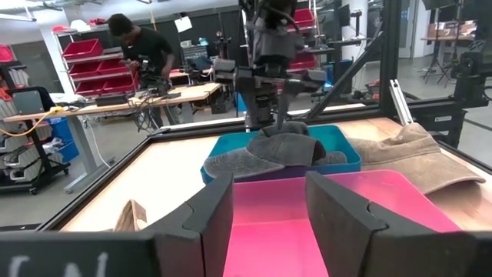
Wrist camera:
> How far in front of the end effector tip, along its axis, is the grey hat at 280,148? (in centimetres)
The grey hat at 280,148: 25.3 centimetres.
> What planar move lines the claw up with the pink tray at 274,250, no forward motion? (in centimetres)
2.3 centimetres to the right and 19.0 centimetres down, roughly.
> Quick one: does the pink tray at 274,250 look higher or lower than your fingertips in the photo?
In the photo, the pink tray at 274,250 appears lower than the fingertips.
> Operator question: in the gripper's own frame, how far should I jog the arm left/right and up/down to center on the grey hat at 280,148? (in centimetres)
In gripper coordinates, pointing the fingers straight at the grey hat at 280,148 calls for a shift of 3.8 centimetres to the right and 8.4 centimetres down.
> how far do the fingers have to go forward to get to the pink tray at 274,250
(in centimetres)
16.0 centimetres forward.
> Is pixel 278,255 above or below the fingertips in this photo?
In the photo, pixel 278,255 is below the fingertips.
